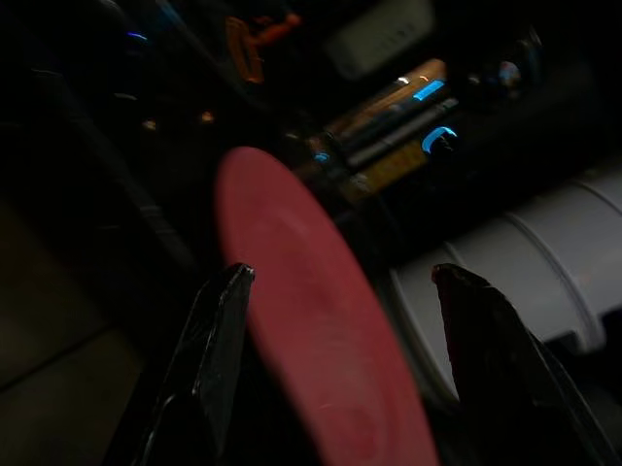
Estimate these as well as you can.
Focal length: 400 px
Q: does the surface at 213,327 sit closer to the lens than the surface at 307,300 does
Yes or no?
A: Yes
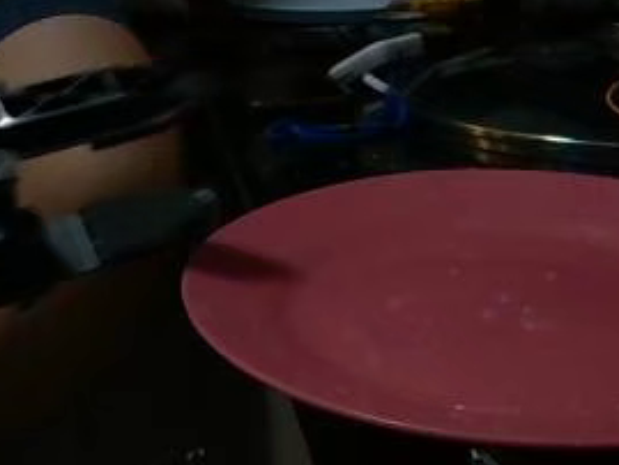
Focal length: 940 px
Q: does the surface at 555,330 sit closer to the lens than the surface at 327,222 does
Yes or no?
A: Yes
